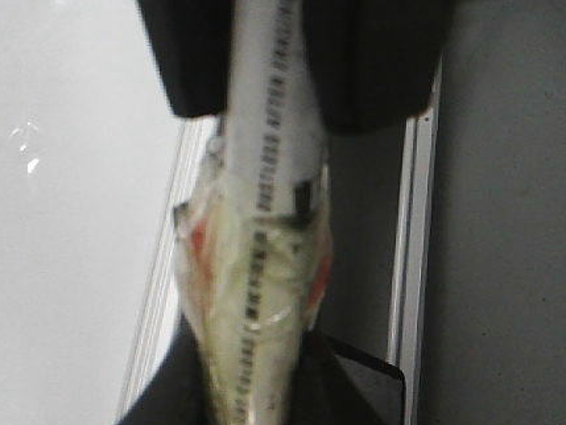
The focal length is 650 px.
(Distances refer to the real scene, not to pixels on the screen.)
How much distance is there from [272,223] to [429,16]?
0.113 feet

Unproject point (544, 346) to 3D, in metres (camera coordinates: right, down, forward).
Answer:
(0.376, 0.193, 0.972)

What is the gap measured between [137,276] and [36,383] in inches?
2.38

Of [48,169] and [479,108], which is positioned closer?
[48,169]

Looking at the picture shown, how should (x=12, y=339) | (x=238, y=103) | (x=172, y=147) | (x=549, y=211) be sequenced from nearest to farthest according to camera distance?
(x=238, y=103)
(x=12, y=339)
(x=172, y=147)
(x=549, y=211)

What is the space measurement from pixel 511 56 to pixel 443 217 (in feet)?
1.06

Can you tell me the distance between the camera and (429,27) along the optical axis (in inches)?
3.24

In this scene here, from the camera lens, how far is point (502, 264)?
104.9 cm

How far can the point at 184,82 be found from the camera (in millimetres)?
91

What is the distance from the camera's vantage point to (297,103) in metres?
0.09

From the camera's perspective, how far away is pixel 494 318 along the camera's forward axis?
1.02 meters

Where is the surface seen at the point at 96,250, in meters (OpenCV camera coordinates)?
(-0.083, 0.017, 0.287)

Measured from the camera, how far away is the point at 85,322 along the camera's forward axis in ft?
0.91

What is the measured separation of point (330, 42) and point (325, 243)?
0.112ft

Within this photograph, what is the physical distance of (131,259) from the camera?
29.3 cm

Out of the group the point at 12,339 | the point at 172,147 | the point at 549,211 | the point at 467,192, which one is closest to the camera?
the point at 12,339

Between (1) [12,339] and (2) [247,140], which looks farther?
(1) [12,339]

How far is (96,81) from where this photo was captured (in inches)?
11.97

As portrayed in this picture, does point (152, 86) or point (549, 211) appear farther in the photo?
point (549, 211)

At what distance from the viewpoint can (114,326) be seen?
28.3 centimetres

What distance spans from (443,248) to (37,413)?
0.92 meters

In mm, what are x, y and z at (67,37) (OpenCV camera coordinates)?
(-102, -83, 302)

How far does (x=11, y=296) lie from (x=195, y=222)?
196 millimetres
